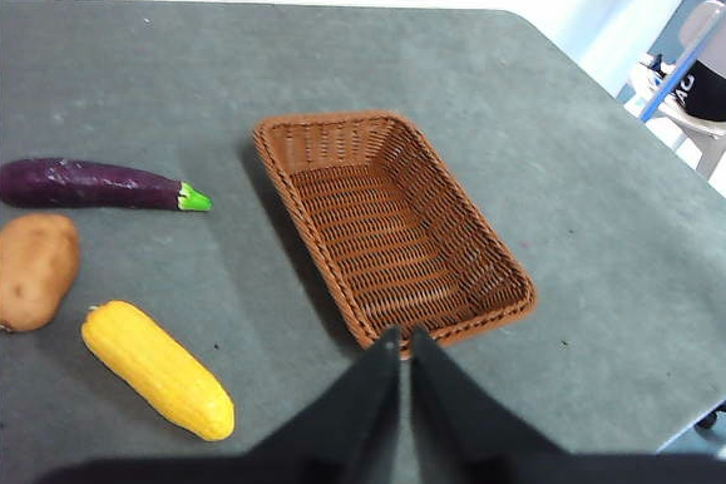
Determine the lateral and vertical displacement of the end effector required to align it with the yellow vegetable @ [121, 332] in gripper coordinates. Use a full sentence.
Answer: The sideways and vertical offset from the gripper's axis to the yellow vegetable @ [121, 332] is 19.7 centimeters to the left and 13.5 centimeters down.
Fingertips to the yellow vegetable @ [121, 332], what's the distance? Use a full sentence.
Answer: The yellow vegetable @ [121, 332] is located 33.4 centimeters from the end effector's fingertips.
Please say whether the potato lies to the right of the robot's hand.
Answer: no
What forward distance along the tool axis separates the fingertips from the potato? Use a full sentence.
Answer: The along-axis distance from the fingertips to the potato works out to 26.2 centimeters.
